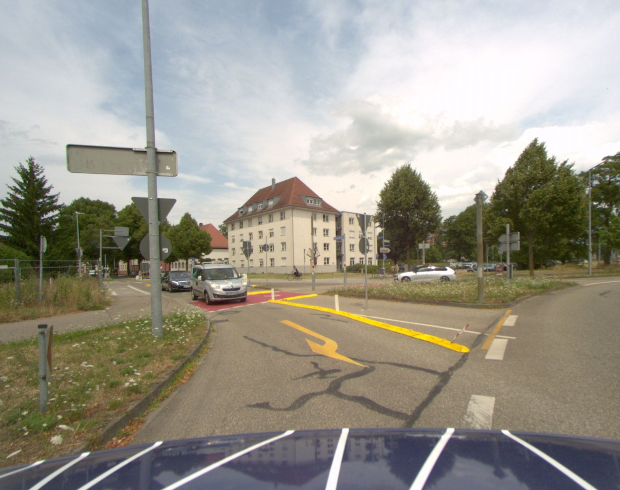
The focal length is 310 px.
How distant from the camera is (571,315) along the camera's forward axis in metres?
8.57

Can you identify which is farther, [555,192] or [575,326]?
[555,192]

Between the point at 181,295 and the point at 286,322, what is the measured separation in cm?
1363

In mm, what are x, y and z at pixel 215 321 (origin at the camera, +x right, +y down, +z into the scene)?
(-3070, 2603, 10667)

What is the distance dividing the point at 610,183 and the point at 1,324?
174ft

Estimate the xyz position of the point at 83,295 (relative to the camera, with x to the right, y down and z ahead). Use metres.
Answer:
(-8.58, 2.03, 12.98)

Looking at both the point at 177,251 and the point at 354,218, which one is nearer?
the point at 177,251

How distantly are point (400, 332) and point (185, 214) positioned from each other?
54641mm

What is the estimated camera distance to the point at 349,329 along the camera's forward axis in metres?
7.80

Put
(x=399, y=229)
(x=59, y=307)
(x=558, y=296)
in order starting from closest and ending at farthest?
(x=59, y=307), (x=558, y=296), (x=399, y=229)

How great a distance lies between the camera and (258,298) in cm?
1687

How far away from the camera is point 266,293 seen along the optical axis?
19.2 metres

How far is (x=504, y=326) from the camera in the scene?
24.6 ft

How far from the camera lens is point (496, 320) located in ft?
27.8

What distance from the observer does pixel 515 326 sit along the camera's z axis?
7.56 meters

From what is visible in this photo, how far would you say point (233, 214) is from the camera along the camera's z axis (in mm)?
72722

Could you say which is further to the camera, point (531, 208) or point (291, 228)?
point (291, 228)

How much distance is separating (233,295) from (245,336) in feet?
20.4

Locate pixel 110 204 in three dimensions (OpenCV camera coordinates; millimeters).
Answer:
(-46403, -9183, 81035)

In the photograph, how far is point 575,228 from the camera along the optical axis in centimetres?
2402

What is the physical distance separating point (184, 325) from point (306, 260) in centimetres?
4769

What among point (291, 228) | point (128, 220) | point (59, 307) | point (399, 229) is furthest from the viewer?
point (128, 220)

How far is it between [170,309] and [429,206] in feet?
81.9
